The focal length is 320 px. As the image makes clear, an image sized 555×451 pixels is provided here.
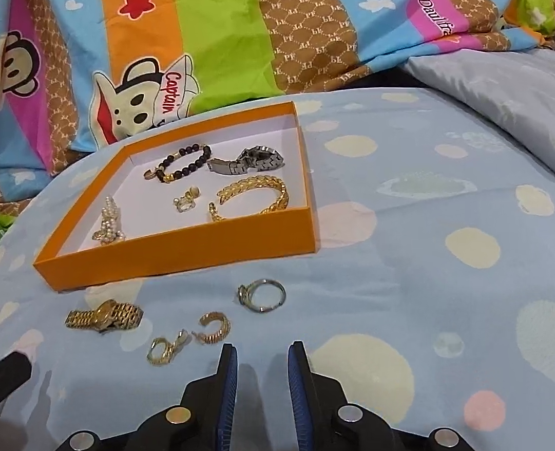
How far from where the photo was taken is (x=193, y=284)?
17.6 centimetres

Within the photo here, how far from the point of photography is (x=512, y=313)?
0.120 metres

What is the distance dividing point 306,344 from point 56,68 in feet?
2.499

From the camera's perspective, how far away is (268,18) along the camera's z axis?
47.5 centimetres

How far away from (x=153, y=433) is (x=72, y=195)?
1.241 feet

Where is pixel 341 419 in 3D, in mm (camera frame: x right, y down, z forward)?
(17, 47, 67)

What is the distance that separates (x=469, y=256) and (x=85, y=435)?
187 mm

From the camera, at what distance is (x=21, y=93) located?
0.506 meters

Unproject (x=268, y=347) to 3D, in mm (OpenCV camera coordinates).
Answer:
(-4, 55, 137)

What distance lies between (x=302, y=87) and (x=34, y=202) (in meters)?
0.465

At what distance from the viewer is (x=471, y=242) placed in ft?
0.530

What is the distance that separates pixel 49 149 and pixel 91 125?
149mm

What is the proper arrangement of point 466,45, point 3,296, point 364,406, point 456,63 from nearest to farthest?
point 364,406 < point 3,296 < point 456,63 < point 466,45

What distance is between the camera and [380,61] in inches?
17.42

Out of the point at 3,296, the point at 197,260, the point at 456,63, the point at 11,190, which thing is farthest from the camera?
the point at 11,190

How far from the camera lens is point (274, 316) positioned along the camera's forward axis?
15.0cm

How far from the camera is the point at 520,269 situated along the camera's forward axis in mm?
138

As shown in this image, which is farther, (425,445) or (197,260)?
(197,260)

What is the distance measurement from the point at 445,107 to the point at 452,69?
0.243ft

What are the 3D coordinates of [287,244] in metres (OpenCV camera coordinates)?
(0.005, 0.010, 0.175)

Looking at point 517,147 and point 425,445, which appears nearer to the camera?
point 425,445

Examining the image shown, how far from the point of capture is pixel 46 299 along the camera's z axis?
20.2 cm

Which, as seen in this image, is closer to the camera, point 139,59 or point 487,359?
point 487,359
